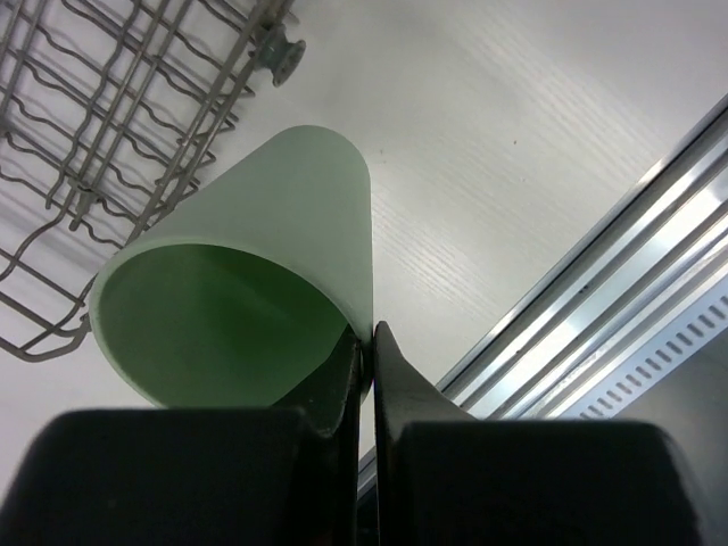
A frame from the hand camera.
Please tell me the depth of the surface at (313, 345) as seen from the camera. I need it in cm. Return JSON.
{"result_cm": 18.1}
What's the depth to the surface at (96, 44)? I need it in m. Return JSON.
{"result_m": 0.318}
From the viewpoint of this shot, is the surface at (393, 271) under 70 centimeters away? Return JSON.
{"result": true}
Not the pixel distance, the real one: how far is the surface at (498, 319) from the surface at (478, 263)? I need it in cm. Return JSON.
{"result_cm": 5.6}
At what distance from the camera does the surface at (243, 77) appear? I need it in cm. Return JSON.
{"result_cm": 27.9}
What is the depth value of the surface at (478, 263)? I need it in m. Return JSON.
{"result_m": 0.365}
